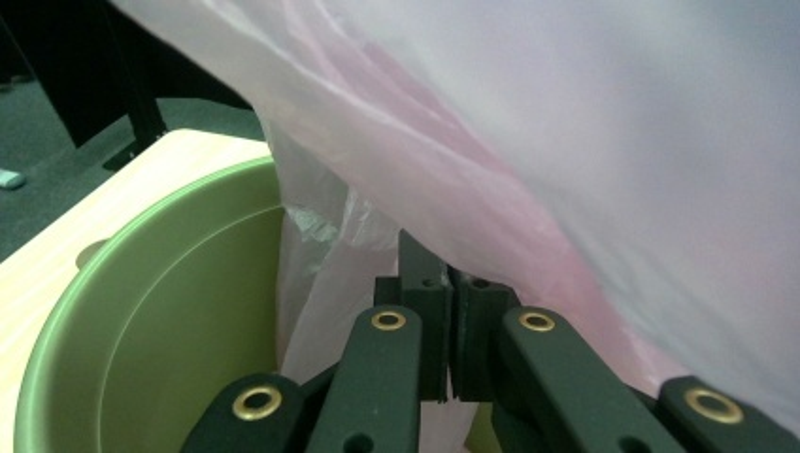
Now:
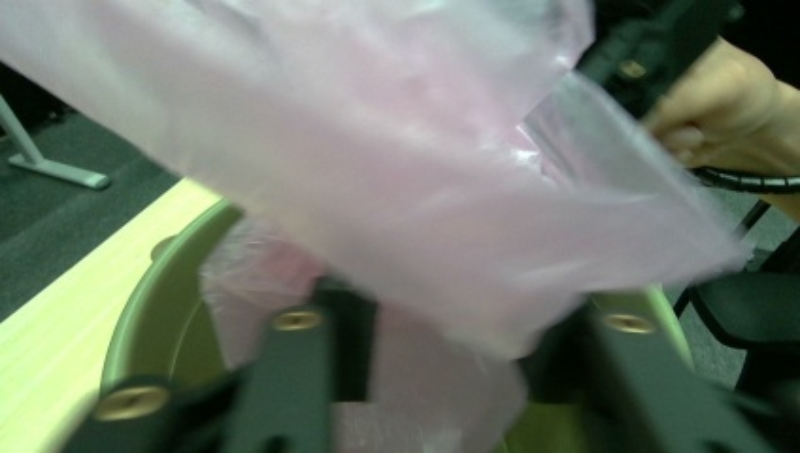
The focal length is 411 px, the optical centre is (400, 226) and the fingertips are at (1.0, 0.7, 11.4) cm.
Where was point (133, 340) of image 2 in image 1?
[56, 360]
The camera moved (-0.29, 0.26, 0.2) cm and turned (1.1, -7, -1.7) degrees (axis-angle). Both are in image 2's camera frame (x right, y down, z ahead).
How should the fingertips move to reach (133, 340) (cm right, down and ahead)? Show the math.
Same point in image 1: (56, 360)
Lens distortion: small
Corrected for the turn = (56, 360) rotated by (-1.1, 7, 1.7) degrees = (129, 348)
Parallax in y = 348 - 340 = 8 px, too small to triangulate
Estimated depth ≈ 15.2 cm
Right of the camera ≈ -10.0 cm
Down from the camera ≈ 4.3 cm
From the fingertips = (right, down, depth) - fingertips = (-10.0, 4.3, 15.2) - (1.0, 0.7, 11.4) = (-11.0, 3.6, 3.8) cm
Would closing now pinch that exact spot? no
